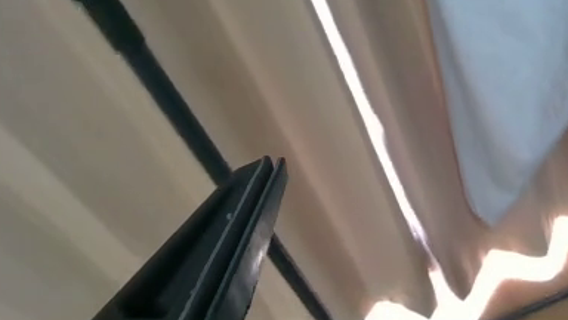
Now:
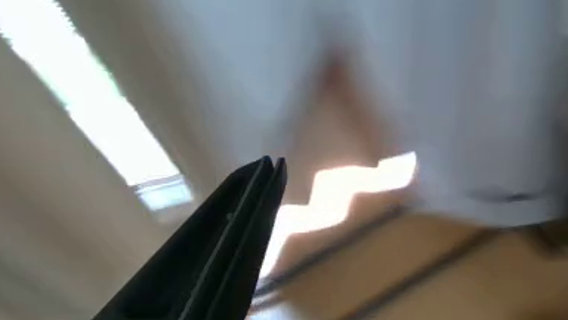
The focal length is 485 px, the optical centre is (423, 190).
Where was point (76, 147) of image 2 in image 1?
[351, 177]
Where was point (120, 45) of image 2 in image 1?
[401, 87]
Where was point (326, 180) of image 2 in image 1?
[549, 228]
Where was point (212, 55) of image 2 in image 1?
[493, 93]
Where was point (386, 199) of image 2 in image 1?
out of view
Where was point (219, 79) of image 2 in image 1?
[494, 116]
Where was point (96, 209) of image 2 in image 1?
[354, 235]
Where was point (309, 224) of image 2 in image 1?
[526, 275]
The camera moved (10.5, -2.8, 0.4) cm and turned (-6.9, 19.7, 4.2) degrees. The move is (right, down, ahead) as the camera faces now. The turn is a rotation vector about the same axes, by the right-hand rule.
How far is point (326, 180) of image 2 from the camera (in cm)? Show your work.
Same point in image 1: (549, 228)
Lens distortion: small
Without the rotation = (549, 228) rotated by (6.9, -19.7, -4.2) degrees = (380, 166)
Parallax in x = 380 - 326 = 54 px
Pixels from centre = 380 - 423 = -43 px
Depth = (focal length × move right - pixels from centre × move ahead) / parallax = (485 × 10.5 - (-43) × 0.4) / 54 = (5092.5 - (-17.2)) / 54 = 5109.7 / 54 = 94.6 cm
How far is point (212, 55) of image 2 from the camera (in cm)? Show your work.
Same point in image 1: (493, 93)
Lens distortion: small
Without the rotation = (493, 93) rotated by (6.9, -19.7, -4.2) degrees = (314, 29)
Parallax in x = 314 - 212 = 102 px
Pixels from centre = 314 - 423 = -109 px
Depth = (focal length × move right - pixels from centre × move ahead) / parallax = (485 × 10.5 - (-109) × 0.4) / 102 = (5092.5 - (-43.6)) / 102 = 5136.1 / 102 = 50.4 cm
